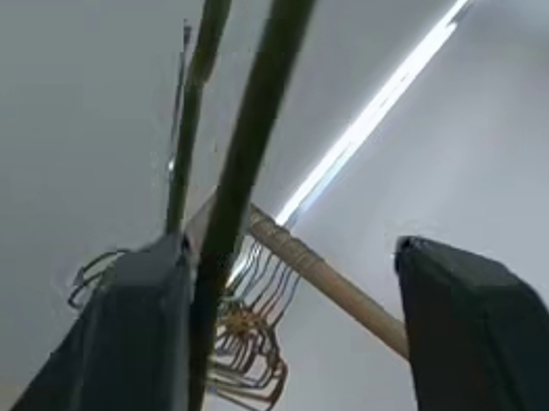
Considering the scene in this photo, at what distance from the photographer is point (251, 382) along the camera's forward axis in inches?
35.77

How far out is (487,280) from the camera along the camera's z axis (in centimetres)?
8.6

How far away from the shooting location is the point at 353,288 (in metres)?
0.862

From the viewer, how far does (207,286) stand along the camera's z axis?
10.5cm

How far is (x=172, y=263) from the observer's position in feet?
0.288
